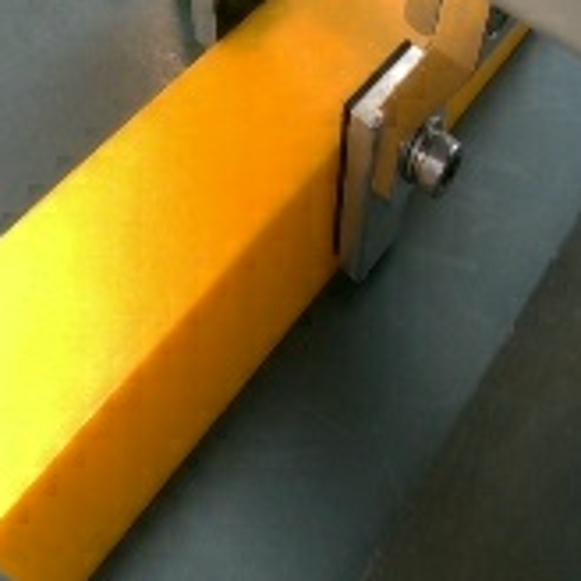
Give the pixel coordinates of the yellow bar. Answer in JSON. Answer: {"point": [168, 288]}
How far off is the spot at column 267, row 575 from whoever took this picture? In inches, please. Answer in JSON. Answer: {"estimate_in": 4.5}
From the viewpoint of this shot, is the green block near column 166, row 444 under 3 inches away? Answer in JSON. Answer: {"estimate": null}
If you measured from the camera, would the spot at column 426, row 565 or the spot at column 324, row 331 be closer? Answer in JSON. Answer: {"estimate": "spot at column 426, row 565"}
